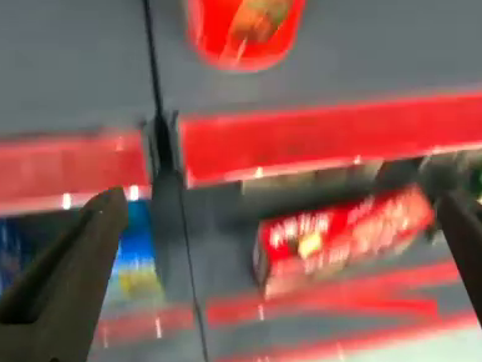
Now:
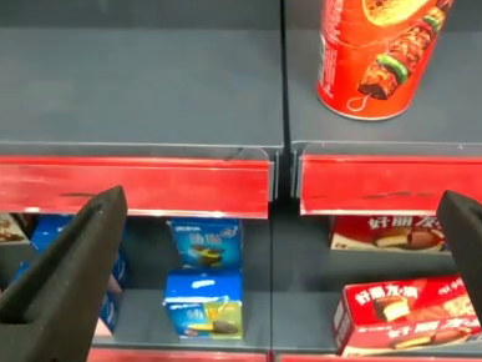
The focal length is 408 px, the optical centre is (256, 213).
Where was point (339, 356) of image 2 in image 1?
[262, 296]
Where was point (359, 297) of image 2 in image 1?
[273, 239]
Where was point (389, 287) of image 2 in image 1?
[300, 223]
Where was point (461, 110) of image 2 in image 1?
[346, 49]
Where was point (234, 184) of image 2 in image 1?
[104, 163]
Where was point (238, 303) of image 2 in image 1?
[150, 266]
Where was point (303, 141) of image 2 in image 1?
[174, 109]
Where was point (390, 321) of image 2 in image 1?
[305, 258]
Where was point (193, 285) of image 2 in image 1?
hidden
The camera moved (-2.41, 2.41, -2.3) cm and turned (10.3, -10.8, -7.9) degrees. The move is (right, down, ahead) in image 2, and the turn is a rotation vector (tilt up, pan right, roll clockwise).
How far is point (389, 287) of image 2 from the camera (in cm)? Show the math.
Match in image 1: (300, 223)
Lens distortion: small
Without the rotation = (300, 223) rotated by (-10.3, 10.8, 7.9) degrees = (375, 311)
Disparity in y = 311 − 287 = 24 px
Pixels from centre = 311 − 213 = 98 px
Depth = (focal length × move down − pixels from centre × move ahead) ÷ disparity = (408 × 2.41 − 98 × (-2.3)) ÷ 24 = (983.28 − (-225.4)) ÷ 24 = 1208.68 ÷ 24 = 50.4 cm
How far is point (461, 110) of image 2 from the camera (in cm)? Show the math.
Match in image 1: (346, 49)
Lens distortion: small
Without the rotation = (346, 49) rotated by (-10.3, 10.8, 7.9) degrees = (441, 141)
Disparity in y = 141 − 110 = 31 px
Pixels from centre = 141 − 213 = -72 px
Depth = (focal length × move down − pixels from centre × move ahead) ÷ disparity = (408 × 2.41 − (-72) × (-2.3)) ÷ 31 = (983.28 − 165.6) ÷ 31 = 817.68 ÷ 31 = 26.4 cm
